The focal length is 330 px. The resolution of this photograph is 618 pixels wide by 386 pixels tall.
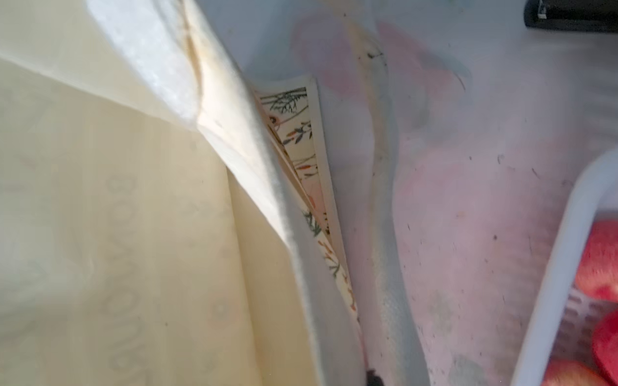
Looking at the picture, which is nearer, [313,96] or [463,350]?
[463,350]

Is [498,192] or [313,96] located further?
[313,96]

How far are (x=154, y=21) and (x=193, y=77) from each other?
0.011 metres

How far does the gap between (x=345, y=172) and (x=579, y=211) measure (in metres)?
0.193

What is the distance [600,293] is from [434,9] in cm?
25.4

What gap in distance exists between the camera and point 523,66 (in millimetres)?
259

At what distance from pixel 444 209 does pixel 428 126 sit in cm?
7.1

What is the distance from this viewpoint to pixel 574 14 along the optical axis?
0.233 m

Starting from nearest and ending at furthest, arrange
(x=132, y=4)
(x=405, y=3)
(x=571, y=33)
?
(x=132, y=4) → (x=571, y=33) → (x=405, y=3)

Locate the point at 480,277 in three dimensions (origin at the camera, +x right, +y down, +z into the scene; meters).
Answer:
(0.148, 0.068, 0.262)

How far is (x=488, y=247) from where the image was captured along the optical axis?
26.1 centimetres

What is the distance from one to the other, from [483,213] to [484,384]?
13.5 cm

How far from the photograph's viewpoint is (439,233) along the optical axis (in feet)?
0.913

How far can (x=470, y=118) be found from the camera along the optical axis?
0.274 metres

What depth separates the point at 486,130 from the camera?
268 millimetres

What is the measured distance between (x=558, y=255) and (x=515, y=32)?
197mm

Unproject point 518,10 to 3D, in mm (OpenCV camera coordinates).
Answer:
(180, -146, 264)

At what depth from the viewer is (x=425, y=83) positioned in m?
0.291

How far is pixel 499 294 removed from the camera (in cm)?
25.6

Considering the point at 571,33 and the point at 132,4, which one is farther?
the point at 571,33

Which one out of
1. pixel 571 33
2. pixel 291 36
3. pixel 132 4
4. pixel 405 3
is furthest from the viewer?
pixel 291 36

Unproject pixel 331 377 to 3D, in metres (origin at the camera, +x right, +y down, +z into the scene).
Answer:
(0.005, 0.035, 0.067)

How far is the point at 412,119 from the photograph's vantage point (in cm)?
29.4
